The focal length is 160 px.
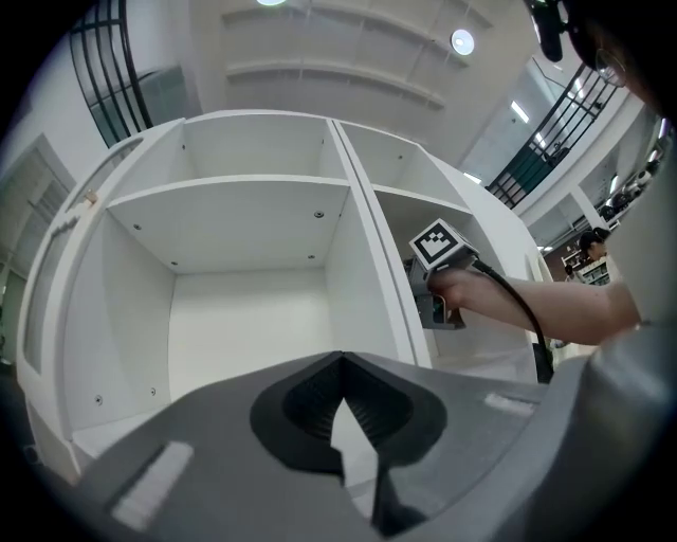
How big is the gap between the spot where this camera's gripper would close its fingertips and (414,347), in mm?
60

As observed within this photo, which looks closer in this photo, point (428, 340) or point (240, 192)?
point (240, 192)

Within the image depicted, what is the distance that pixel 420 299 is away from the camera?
230 millimetres

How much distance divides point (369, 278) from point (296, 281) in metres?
0.246

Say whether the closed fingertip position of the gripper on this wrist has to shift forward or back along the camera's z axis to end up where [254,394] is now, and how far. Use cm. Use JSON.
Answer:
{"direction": "back", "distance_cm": 6.0}

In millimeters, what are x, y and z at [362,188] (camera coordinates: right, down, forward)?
(31, -115, 205)

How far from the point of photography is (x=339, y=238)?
0.261m

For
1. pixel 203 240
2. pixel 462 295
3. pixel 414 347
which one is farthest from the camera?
pixel 203 240

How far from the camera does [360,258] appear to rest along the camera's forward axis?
18.5 cm

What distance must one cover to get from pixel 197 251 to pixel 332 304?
291 millimetres

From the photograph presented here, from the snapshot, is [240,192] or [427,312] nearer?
[240,192]

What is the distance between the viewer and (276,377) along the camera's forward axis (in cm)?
6.5

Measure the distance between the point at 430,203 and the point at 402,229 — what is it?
2.91 inches

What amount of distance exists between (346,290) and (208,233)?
0.244 meters

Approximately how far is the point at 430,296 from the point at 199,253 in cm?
41.7

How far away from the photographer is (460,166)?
9.535 ft

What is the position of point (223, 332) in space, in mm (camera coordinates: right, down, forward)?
(-247, 130, 284)

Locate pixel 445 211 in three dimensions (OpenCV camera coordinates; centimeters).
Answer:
(20.5, -11.8, 26.4)

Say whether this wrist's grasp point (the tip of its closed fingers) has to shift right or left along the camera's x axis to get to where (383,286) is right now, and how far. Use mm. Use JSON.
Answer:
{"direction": "right", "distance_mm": 32}

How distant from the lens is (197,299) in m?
0.292

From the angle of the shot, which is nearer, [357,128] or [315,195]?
[315,195]

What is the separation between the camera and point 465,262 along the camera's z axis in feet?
0.649

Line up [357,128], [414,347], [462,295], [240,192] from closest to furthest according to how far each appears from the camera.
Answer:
[414,347]
[240,192]
[462,295]
[357,128]

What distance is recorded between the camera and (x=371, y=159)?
17.05 inches

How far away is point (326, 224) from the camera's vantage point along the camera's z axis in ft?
0.850

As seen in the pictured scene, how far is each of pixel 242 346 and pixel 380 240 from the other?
0.331 m

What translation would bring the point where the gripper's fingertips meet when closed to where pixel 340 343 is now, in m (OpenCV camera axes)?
(-0.008, 0.082, 0.176)
